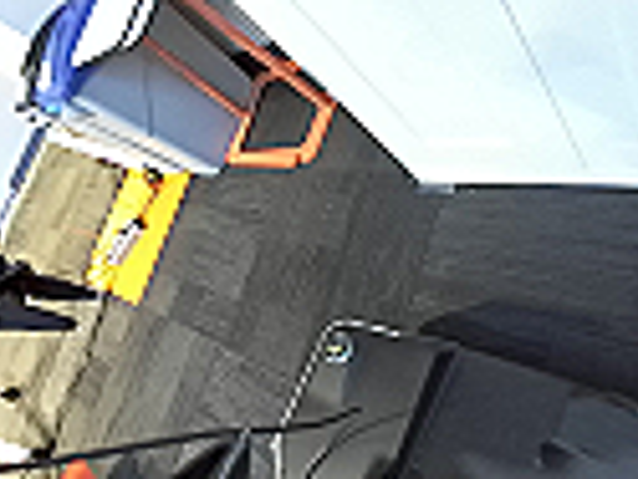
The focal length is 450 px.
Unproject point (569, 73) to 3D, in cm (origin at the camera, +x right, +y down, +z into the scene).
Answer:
(36.0, -23.8, 63.9)

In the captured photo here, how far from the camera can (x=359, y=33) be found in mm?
698

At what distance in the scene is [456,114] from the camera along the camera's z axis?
32.80 inches

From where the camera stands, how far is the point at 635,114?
2.208ft

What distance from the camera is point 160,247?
186.8cm

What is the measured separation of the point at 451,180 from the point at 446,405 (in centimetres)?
59.4

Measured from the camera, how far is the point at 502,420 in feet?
2.098

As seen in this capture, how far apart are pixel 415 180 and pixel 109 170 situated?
192.1cm

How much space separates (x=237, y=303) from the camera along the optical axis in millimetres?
1456

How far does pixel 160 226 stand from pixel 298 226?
0.790 m

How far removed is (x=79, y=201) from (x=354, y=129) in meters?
1.906

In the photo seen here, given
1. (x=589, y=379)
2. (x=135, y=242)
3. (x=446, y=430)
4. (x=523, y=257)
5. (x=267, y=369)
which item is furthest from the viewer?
(x=135, y=242)

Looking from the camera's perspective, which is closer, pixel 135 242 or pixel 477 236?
pixel 477 236

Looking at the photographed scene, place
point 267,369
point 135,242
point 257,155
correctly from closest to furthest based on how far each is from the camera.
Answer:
1. point 267,369
2. point 257,155
3. point 135,242

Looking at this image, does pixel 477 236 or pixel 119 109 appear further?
pixel 119 109

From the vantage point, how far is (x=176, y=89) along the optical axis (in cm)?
153.7

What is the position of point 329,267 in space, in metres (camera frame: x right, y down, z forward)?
(0.029, 0.080, 1.265)

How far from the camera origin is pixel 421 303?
3.457ft

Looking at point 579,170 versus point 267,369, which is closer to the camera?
point 579,170

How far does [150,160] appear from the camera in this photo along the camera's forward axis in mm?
1863

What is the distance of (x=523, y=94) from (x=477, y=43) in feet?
0.447

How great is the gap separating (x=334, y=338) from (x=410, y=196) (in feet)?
1.664

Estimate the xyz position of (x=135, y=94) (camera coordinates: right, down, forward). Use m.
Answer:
(-0.599, -0.475, 1.457)
